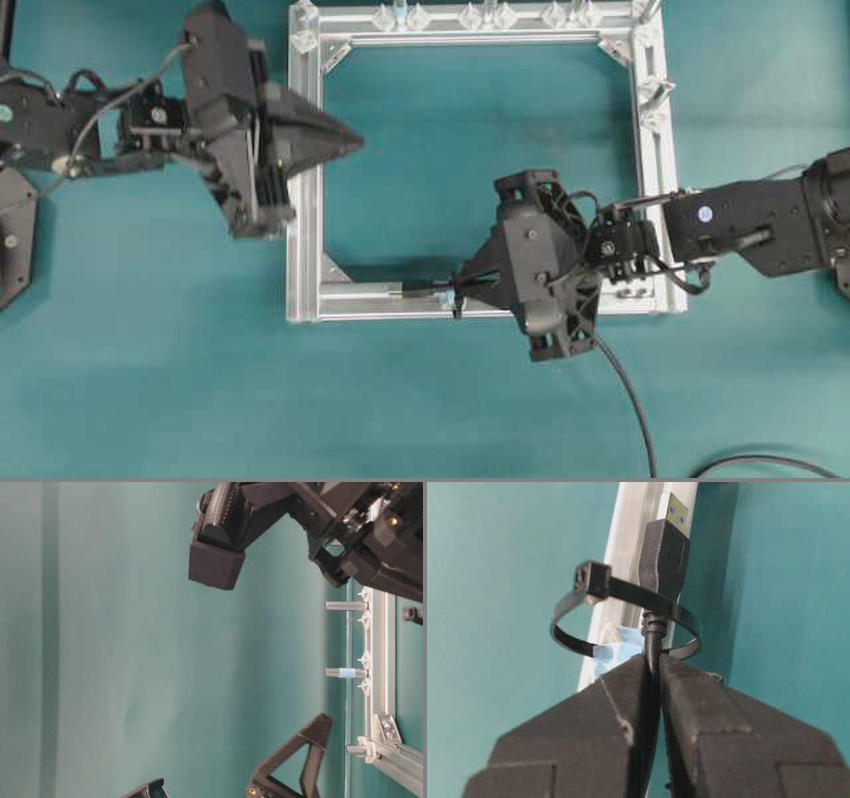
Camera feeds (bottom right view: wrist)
1. What distance separates point (592,763) from the camera? Answer in centimeters. Digits only.
7.3
2. What distance separates point (544,686) from the camera? Answer in centimeters. Digits only.
20.0
3. What distance separates point (826,791) from the camera? Answer in centimeters. Digits only.
6.8
